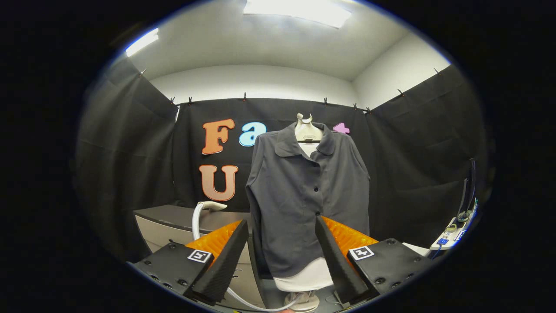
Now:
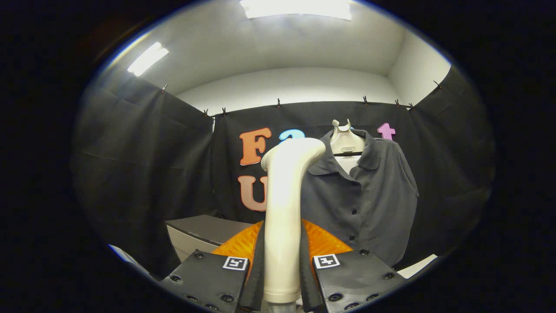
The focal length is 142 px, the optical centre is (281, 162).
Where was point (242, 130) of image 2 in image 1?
[205, 120]
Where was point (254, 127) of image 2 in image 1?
[218, 117]
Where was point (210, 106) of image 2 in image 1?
[177, 95]
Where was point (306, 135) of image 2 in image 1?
[267, 128]
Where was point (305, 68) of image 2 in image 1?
[273, 67]
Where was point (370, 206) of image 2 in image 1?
[329, 184]
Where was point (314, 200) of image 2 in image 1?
[281, 179]
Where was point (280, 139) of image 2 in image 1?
[243, 130]
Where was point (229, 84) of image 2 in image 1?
[197, 75]
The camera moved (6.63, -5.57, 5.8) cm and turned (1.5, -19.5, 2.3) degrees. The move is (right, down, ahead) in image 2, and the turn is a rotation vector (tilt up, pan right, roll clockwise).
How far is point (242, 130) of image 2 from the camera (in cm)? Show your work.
In image 1: (205, 120)
Lens distortion: too large to triangulate
Depth by eye ≈ 125.8 cm
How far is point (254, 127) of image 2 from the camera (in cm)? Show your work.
In image 1: (218, 117)
Lens distortion: too large to triangulate
Depth by eye ≈ 124.3 cm
